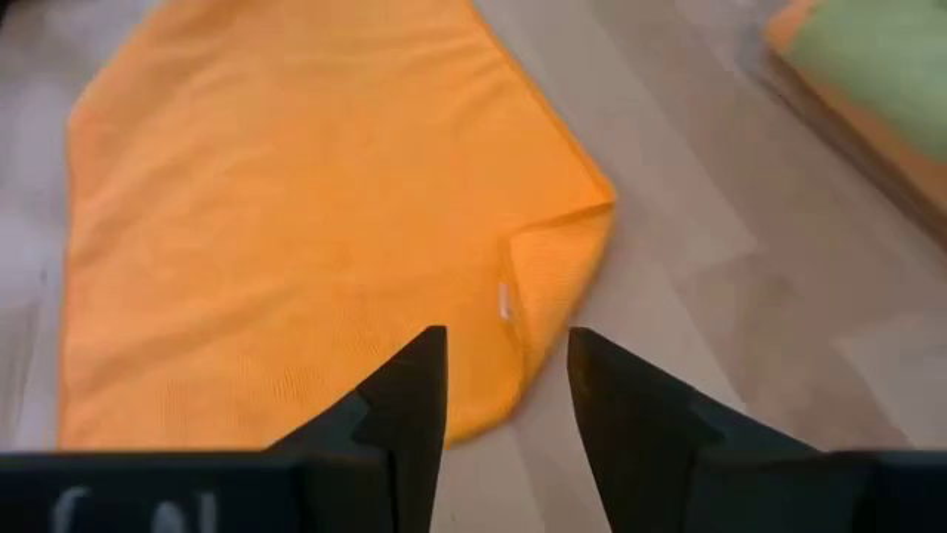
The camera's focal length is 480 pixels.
1. Cropping away the half of the image without the part of the orange cloth at [922, 169], which half would be kept, right or left?
right
2. Would swinging the camera left bring the orange cloth at [922, 169] closer to the middle of the image?
no
